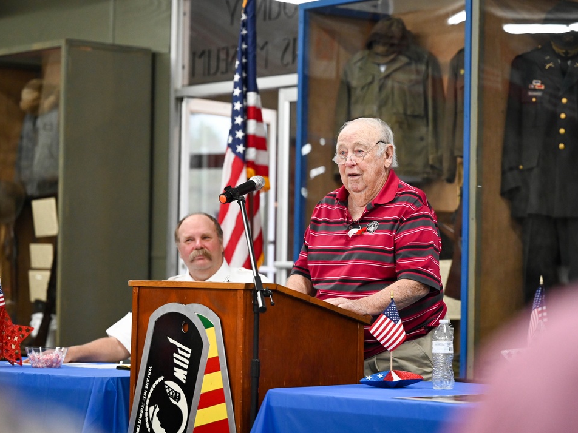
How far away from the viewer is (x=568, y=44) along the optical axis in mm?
9078

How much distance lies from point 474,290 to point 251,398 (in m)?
4.47

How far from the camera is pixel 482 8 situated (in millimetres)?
9200

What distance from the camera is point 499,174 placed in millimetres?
9237

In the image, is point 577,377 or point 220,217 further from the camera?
point 220,217

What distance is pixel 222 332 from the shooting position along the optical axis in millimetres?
4601

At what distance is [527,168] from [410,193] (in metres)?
3.65

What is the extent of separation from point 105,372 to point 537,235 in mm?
4108

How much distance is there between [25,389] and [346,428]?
1.98 m

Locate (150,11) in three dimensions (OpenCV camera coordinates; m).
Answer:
(-1.05, -1.55, 12.71)

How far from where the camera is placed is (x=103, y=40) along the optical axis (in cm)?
1305

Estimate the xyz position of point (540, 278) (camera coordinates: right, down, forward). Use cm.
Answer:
(137, 34, 918)

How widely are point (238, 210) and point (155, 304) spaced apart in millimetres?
5321

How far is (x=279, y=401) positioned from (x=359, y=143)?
176 cm

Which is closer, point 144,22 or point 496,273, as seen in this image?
point 496,273

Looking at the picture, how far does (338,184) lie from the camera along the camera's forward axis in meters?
10.7

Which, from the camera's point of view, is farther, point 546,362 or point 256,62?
point 256,62

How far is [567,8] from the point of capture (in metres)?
9.07

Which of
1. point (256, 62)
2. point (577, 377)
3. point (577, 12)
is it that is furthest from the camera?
point (256, 62)

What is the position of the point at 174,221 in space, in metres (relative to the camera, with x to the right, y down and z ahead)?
(-0.85, 0.03, 12.45)

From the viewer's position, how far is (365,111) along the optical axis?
34.6 feet

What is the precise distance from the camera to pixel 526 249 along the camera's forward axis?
9.27m

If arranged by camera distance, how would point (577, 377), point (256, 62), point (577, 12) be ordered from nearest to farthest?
point (577, 377)
point (577, 12)
point (256, 62)
